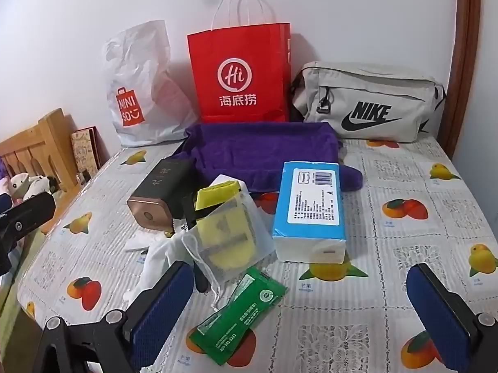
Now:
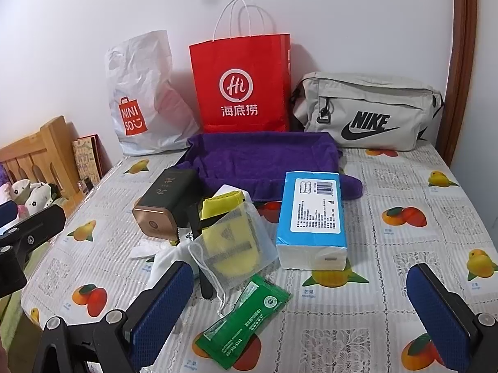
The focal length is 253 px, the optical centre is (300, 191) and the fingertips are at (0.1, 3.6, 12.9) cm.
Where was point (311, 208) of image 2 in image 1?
[309, 199]
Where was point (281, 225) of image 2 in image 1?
[278, 216]
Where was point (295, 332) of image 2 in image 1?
[292, 328]
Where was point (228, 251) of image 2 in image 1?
[223, 243]
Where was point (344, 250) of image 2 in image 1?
[343, 242]
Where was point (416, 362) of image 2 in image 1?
[415, 360]
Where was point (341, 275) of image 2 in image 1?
[339, 269]
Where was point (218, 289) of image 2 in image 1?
[213, 282]
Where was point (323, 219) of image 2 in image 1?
[321, 210]
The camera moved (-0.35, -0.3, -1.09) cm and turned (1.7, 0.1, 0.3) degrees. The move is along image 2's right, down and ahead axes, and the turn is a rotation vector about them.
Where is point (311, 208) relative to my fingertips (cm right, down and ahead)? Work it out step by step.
In image 1: (309, 199)
Lens distortion: small
Without the rotation = (309, 199) rotated by (-1.7, -0.1, -0.3) degrees = (309, 206)
Shift in x = 309 - 311 = -2 px, too small to triangulate
Depth by eye ≈ 35.2 cm
Right of the camera = (x - centre x) * depth / focal length = (311 - 300) * 35.2 / 253 = 1.5 cm
Down from the camera = (y - centre y) * depth / focal length = (208 - 191) * 35.2 / 253 = 2.4 cm
Offset = (right, down, depth) - fingertips = (1.5, 2.4, 35.2) - (0.1, 3.6, 12.9) = (1.4, -1.2, 22.3) cm
Between the fingers? no
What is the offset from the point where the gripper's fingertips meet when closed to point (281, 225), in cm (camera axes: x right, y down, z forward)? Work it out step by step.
In image 1: (278, 216)
Lens distortion: small
Without the rotation = (278, 216) rotated by (-1.7, -0.1, -0.3) degrees = (278, 224)
Shift in x = 278 - 281 = -3 px, too small to triangulate
Depth by eye ≈ 33.0 cm
Right of the camera = (x - centre x) * depth / focal length = (281 - 300) * 33.0 / 253 = -2.5 cm
Down from the camera = (y - centre y) * depth / focal length = (225 - 191) * 33.0 / 253 = 4.4 cm
Offset = (right, down, depth) - fingertips = (-2.5, 4.4, 33.0) - (0.1, 3.6, 12.9) = (-2.6, 0.8, 20.1) cm
Between the fingers? no
